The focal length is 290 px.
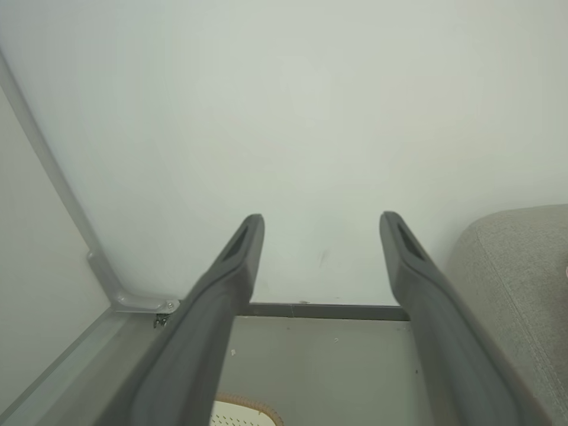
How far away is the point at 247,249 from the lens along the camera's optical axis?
0.302 feet

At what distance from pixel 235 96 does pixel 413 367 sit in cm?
62.4

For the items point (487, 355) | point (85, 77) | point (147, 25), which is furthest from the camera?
point (85, 77)

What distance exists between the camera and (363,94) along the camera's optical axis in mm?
457

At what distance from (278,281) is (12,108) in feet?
2.244

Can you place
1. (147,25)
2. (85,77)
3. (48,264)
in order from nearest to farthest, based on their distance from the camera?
(147,25)
(85,77)
(48,264)

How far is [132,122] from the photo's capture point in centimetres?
60.4

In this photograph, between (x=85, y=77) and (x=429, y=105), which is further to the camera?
(x=85, y=77)

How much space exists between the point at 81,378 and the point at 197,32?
822 mm

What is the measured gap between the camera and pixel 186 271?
782 millimetres

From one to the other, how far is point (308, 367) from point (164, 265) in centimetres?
44.2

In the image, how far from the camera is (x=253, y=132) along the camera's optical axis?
21.39 inches

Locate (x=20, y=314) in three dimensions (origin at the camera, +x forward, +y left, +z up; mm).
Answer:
(631, 549, -212)

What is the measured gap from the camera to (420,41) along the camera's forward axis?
0.400 meters

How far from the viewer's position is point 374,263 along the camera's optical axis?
61.5 centimetres

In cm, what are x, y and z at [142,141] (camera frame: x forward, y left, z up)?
(62.0, 28.9, 14.8)

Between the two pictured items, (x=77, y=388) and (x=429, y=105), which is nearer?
(x=429, y=105)

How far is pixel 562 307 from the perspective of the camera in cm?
25.4

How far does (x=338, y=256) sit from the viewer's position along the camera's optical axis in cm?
63.2

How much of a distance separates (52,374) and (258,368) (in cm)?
46.7

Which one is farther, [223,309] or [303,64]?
[303,64]

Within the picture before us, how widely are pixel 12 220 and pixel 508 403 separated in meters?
0.836

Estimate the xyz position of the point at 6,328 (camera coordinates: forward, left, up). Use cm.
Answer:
(60.7, 55.8, -23.2)
